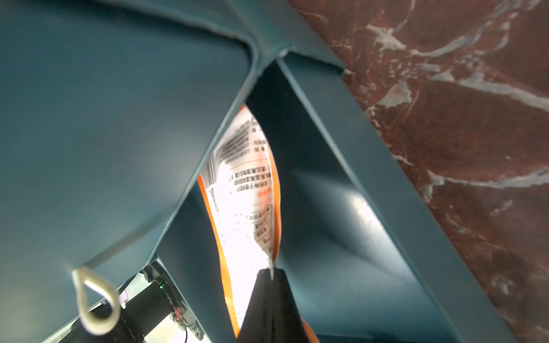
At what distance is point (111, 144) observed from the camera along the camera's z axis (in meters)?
0.041

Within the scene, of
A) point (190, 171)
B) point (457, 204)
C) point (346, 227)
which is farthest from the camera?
point (346, 227)

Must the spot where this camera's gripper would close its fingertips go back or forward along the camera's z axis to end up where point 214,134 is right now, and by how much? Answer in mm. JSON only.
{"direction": "back", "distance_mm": 32}

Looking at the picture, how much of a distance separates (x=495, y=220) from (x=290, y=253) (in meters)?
0.126

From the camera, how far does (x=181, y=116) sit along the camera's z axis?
0.156 ft

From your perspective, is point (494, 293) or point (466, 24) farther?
point (494, 293)

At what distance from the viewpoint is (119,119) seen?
0.038m

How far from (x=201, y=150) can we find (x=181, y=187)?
21 mm

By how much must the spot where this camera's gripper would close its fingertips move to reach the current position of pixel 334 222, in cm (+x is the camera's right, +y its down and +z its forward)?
(4.5, -1.6, 3.9)

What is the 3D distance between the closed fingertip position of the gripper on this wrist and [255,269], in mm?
9

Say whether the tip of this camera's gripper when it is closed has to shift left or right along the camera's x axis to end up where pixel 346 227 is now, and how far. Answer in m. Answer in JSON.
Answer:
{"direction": "right", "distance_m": 0.051}

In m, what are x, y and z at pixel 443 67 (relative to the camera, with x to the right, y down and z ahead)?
(0.075, -0.041, 0.083)

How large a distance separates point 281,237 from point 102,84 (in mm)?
157

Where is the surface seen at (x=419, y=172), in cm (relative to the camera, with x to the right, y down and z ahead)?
(7.7, 0.2, 9.9)

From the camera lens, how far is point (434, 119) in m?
0.090

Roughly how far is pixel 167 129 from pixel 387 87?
0.332 ft

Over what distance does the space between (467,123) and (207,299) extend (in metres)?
0.217

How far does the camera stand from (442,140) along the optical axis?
0.090 m

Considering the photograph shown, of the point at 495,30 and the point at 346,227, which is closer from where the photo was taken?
the point at 495,30

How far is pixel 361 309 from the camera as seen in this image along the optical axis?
0.143 metres

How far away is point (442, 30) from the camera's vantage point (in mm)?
80

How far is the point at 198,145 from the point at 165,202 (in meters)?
0.033

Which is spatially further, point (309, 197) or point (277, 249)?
point (309, 197)

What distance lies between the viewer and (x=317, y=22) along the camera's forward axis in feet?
0.344

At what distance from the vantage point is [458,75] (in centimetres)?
8.1

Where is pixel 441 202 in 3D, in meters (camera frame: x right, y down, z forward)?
(0.087, 0.016, 0.097)

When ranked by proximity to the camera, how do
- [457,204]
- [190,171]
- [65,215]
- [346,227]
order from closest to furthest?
[65,215]
[190,171]
[457,204]
[346,227]
